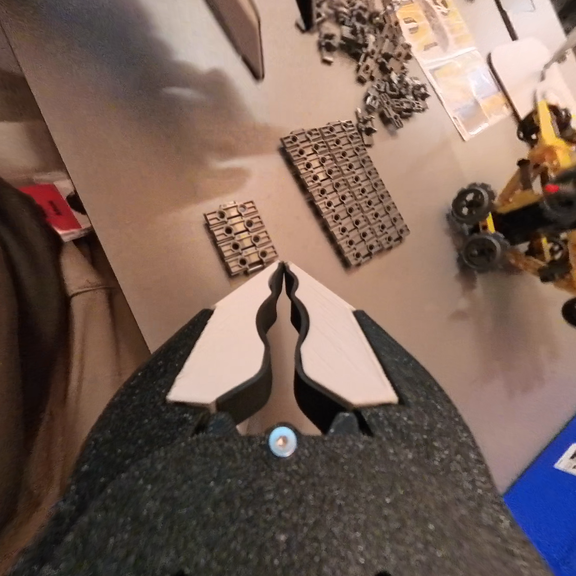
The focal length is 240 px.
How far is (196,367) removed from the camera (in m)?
0.073

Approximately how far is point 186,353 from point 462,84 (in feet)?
1.397

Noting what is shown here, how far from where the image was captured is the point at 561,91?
1.180 ft

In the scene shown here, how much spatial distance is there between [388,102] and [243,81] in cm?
14.3

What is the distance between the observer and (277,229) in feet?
0.619

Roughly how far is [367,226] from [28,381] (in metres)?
0.276

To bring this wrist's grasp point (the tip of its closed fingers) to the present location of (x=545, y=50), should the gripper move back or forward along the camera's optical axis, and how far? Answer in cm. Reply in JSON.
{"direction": "forward", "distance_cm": 21.8}

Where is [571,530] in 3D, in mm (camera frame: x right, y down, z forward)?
(203, 174, 174)

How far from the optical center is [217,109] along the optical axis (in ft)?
0.614

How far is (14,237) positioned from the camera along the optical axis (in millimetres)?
177

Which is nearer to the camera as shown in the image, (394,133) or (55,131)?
(55,131)

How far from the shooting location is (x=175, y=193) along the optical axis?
16.8cm

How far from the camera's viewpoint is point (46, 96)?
151mm

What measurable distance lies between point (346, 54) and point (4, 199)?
0.324 metres

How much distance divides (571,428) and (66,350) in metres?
0.502

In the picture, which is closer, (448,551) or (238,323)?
(448,551)

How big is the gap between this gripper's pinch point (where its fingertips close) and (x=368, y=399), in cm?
10.1

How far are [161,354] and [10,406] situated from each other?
124mm

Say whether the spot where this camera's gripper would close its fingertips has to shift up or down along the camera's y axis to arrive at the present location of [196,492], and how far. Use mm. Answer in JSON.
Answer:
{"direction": "down", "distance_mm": 52}

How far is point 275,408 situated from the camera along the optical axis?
16.7cm

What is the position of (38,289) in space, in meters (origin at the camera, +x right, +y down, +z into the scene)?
(-0.188, 0.001, 0.183)

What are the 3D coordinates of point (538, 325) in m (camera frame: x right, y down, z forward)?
(0.281, 0.042, 0.271)

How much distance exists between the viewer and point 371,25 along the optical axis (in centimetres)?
24.2

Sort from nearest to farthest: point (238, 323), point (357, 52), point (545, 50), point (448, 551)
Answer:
1. point (448, 551)
2. point (238, 323)
3. point (357, 52)
4. point (545, 50)

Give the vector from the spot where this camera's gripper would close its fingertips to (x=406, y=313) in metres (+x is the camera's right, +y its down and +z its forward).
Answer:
(0.105, 0.037, 0.063)

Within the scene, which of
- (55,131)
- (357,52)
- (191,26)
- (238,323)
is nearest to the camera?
(238,323)

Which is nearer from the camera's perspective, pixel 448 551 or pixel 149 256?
pixel 448 551
